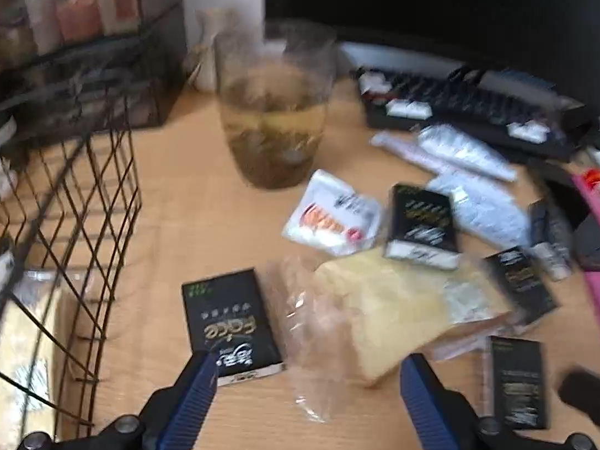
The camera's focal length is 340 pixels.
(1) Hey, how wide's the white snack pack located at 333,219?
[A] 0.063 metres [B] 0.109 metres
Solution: A
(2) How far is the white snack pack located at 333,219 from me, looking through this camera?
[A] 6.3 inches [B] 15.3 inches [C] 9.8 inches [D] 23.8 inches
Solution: C
